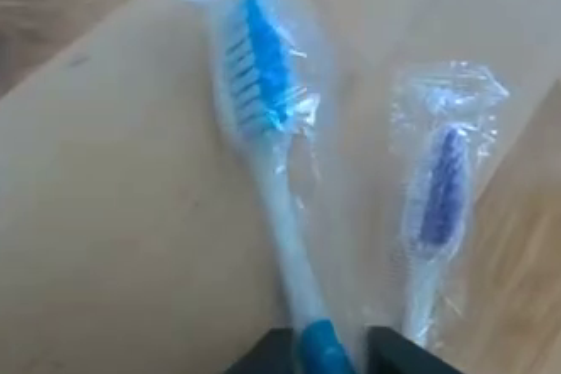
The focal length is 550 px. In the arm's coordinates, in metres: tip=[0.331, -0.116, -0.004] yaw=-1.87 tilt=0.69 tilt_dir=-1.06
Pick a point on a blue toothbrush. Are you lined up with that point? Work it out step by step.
Blue toothbrush: pixel (283, 207)
Spot straight below the gripper: (330, 342)
Error right in the image ≈ -0.010 m
Error up in the image ≈ 0.027 m
Image right, in the arm's axes = (cos(yaw), sin(yaw)) = (cos(-1.87), sin(-1.87)) = (-0.295, -0.956)
Image up, in the arm's axes = (-sin(yaw), cos(yaw)) = (0.956, -0.295)
Move = error right × image right + error up × image up = -0.010 × (-0.295, -0.956) + 0.027 × (0.956, -0.295) = (0.029, 0.002) m
New position = tip + move = (0.331, -0.116) + (0.029, 0.002) = (0.360, -0.114) m
Length of the move = √(0.029² + 0.002²) = 0.029 m
Lined up (within 0.02 m)? 0.029 ≥ 0.02, so no
